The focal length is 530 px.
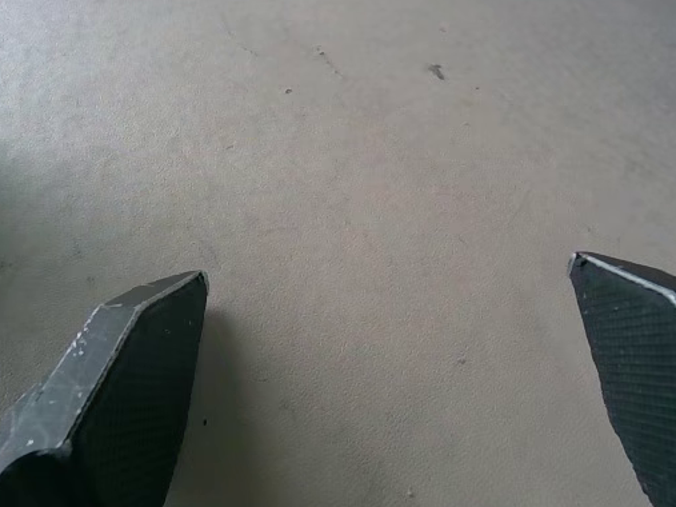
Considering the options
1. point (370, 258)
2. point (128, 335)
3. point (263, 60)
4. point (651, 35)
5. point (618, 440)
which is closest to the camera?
point (128, 335)

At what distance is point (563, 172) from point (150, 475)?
0.426 feet

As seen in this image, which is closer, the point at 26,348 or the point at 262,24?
the point at 26,348

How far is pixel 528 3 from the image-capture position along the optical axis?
22.3cm

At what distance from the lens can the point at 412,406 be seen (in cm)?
9.8

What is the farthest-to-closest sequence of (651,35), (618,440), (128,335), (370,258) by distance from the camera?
(651,35) → (370,258) → (618,440) → (128,335)

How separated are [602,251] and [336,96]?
0.086 m

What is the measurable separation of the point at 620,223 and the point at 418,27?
0.103m

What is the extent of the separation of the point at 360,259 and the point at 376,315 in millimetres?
15

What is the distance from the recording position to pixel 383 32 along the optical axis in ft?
0.612

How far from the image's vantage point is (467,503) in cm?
8.8

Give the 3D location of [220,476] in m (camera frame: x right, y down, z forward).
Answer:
(-0.019, 0.037, 0.087)

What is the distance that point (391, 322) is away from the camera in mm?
109

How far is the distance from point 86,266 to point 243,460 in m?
0.054

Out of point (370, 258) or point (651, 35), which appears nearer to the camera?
point (370, 258)

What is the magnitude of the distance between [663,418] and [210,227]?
0.308 ft

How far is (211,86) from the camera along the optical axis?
0.508 ft

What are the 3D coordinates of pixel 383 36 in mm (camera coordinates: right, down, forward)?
(16, -76, 185)

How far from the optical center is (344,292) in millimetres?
112

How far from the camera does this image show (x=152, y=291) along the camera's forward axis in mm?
81

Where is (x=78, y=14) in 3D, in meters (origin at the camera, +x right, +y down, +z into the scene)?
(-0.085, -0.078, 0.171)

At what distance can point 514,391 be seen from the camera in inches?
3.99

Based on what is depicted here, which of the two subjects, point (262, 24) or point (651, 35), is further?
point (651, 35)
